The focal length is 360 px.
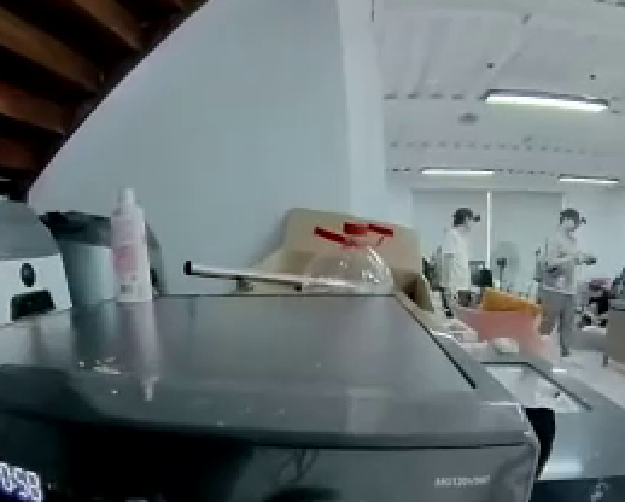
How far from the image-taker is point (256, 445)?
5.71 inches

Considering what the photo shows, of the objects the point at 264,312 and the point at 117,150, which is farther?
the point at 117,150

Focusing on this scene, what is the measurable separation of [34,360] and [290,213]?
139.4 centimetres

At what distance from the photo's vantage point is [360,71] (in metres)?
1.924

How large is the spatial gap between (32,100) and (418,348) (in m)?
1.905

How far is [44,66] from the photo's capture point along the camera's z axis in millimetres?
1247

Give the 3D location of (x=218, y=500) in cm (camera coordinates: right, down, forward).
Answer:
(-4.1, 11.7, 14.2)

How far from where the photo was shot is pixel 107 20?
1318 mm

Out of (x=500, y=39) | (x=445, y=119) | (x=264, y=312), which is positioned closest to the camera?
(x=264, y=312)

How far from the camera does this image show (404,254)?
1.464 meters

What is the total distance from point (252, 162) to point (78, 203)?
2.973 ft

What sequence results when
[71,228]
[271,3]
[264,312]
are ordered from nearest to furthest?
1. [264,312]
2. [71,228]
3. [271,3]

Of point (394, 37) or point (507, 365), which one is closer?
point (507, 365)

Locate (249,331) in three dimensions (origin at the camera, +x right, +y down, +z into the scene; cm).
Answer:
(-6.6, 8.5, 37.7)

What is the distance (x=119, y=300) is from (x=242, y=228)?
40.93 inches

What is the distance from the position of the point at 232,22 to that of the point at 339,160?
0.807 metres

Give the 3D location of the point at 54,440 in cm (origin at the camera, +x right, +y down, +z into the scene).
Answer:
(-14.1, 10.0, 15.0)

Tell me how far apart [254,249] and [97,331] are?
129.4 centimetres

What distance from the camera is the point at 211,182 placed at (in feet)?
5.354

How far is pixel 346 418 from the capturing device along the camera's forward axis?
0.544ft

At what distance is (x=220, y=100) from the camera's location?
1614mm

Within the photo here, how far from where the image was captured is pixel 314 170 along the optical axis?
164.0cm

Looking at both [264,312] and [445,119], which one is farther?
[445,119]
